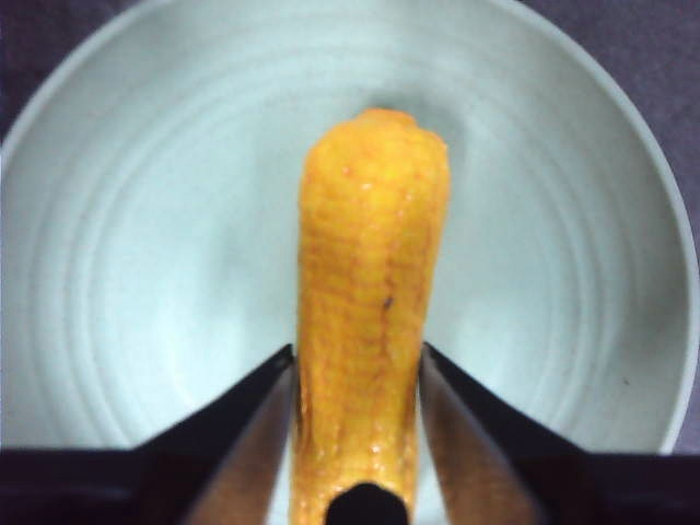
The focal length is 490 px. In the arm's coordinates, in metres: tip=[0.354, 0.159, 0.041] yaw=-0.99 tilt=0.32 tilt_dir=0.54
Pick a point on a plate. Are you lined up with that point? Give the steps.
Plate: pixel (154, 158)
Going straight down, the gripper lands at: (358, 356)
Gap right in the picture ~ -0.060 m
Gap up in the picture ~ 0.055 m
Picture right, in the arm's axes = (cos(yaw), sin(yaw)) = (cos(-0.99), sin(-0.99)) = (0.549, -0.836)
Picture up, in the arm's axes = (-sin(yaw), cos(yaw)) = (0.836, 0.549)
Move = gap right * picture right + gap up * picture up = -0.060 * (0.549, -0.836) + 0.055 * (0.836, 0.549) = (0.013, 0.080) m
Target = tip + move = (0.354, 0.159) + (0.013, 0.080) = (0.367, 0.239) m
Length of the move = sqrt(0.013**2 + 0.080**2) = 0.081 m
Lined up (within 0.02 m)? 0.081 >= 0.02, so no
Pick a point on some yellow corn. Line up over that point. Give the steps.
Yellow corn: pixel (375, 183)
Going straight down, the gripper lands at: (358, 356)
Gap right in the picture ~ 0.003 m
Gap up in the picture ~ 0.045 m
Picture right, in the arm's axes = (cos(yaw), sin(yaw)) = (cos(-0.99), sin(-0.99)) = (0.549, -0.836)
Picture up, in the arm's axes = (-sin(yaw), cos(yaw)) = (0.836, 0.549)
Move = gap right * picture right + gap up * picture up = 0.003 * (0.549, -0.836) + 0.045 * (0.836, 0.549) = (0.039, 0.022) m
Target = tip + move = (0.354, 0.159) + (0.039, 0.022) = (0.393, 0.181) m
Length of the move = sqrt(0.039**2 + 0.022**2) = 0.045 m
Lined up before the move (within 0.02 m)? 0.045 >= 0.02, so no
